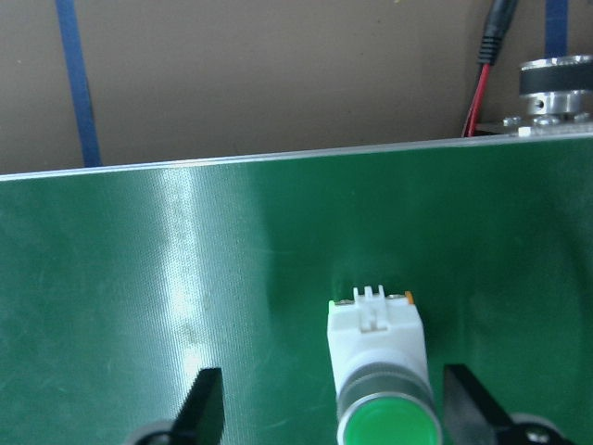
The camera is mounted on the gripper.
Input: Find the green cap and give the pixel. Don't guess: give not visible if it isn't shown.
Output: [389, 423]
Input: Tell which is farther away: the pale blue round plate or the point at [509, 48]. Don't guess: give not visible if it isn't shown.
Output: not visible
